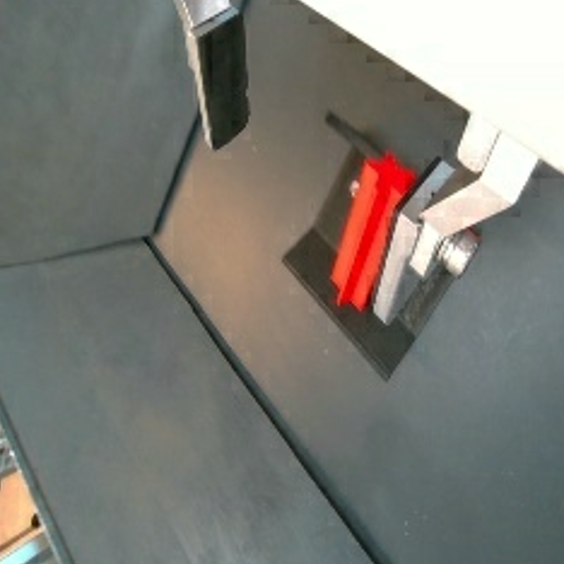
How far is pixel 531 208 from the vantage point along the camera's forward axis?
10.80 inches

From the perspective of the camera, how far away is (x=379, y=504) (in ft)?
1.14

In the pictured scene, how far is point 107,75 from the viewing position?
1.276 ft

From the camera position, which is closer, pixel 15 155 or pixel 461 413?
pixel 461 413

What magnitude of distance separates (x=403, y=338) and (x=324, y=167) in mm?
137

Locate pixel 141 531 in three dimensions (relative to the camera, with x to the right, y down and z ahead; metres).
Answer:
(-0.132, 0.175, 0.352)

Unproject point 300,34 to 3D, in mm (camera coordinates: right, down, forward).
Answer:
(17, -177, 355)

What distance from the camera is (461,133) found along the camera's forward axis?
0.963 feet

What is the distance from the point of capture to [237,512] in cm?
35.8

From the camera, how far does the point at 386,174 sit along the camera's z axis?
0.811ft

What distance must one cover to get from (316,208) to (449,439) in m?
0.19

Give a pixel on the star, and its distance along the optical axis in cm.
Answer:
(367,232), 26.9 cm

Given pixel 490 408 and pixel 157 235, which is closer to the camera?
pixel 490 408

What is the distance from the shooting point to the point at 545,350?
0.28 metres

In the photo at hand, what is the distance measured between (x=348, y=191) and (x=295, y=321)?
11.1cm

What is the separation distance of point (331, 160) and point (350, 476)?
0.741 ft

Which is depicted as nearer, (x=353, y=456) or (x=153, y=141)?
(x=353, y=456)

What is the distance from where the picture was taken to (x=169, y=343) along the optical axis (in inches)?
16.60
